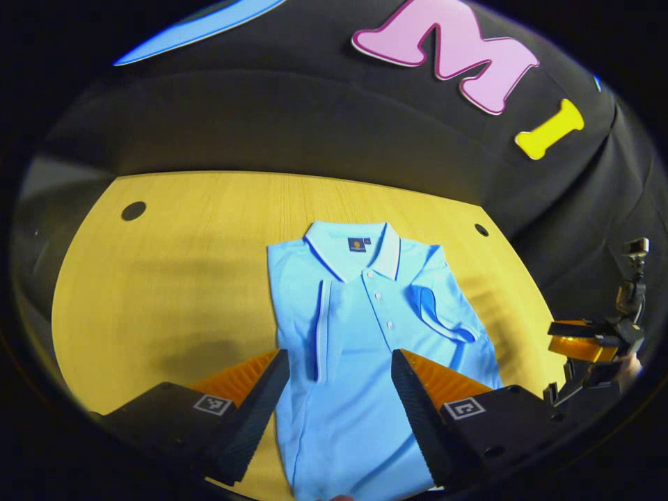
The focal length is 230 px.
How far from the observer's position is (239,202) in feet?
1.178

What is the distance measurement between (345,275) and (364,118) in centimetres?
27.8

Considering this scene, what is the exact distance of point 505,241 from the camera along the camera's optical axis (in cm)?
56.2

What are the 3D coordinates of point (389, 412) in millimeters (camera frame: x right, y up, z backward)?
(62, -216, -188)

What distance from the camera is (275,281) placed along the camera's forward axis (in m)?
0.275

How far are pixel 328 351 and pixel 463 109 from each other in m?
0.472

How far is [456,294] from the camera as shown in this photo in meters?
0.330

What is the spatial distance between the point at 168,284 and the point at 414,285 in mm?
352

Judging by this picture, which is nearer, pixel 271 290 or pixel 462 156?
pixel 271 290

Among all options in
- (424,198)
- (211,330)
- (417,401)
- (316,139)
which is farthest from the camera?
(424,198)

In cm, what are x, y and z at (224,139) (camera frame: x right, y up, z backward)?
(-17.9, 20.3, -28.6)

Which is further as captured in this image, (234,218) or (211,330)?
(234,218)

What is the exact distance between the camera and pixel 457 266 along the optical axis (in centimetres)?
40.0

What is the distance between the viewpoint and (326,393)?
0.642 feet

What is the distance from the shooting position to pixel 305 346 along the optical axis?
0.229m

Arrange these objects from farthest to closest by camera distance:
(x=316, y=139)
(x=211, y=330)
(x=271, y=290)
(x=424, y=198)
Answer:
1. (x=424, y=198)
2. (x=316, y=139)
3. (x=271, y=290)
4. (x=211, y=330)

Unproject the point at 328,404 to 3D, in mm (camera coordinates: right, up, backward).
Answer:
(-9, -189, -186)

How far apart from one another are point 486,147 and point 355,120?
0.305 metres

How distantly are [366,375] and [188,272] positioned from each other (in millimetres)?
271

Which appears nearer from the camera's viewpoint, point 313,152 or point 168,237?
point 168,237

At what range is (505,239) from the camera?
1.872ft

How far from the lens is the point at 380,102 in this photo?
0.854 feet

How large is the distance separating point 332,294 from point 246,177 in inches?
12.35
